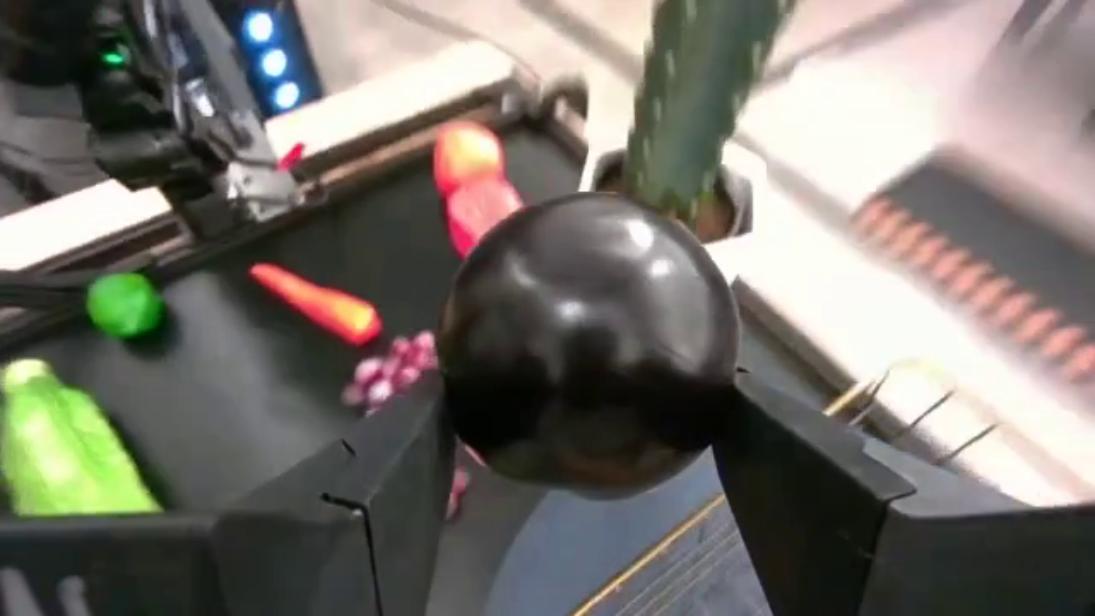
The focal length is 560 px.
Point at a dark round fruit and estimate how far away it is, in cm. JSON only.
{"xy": [587, 339], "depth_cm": 8.6}
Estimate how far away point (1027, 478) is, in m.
0.390
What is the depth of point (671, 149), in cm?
32.7
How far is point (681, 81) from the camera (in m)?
0.285
